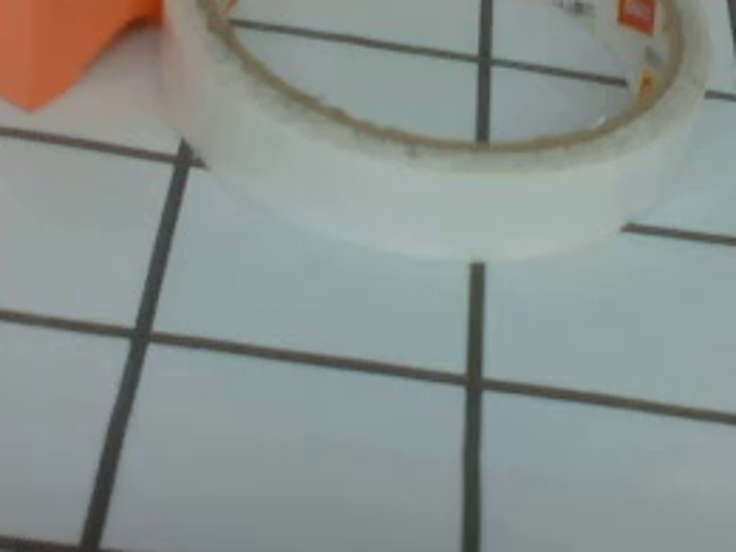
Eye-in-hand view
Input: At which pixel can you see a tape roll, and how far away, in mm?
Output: (437, 55), 301 mm
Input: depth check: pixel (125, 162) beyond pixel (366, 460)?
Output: yes
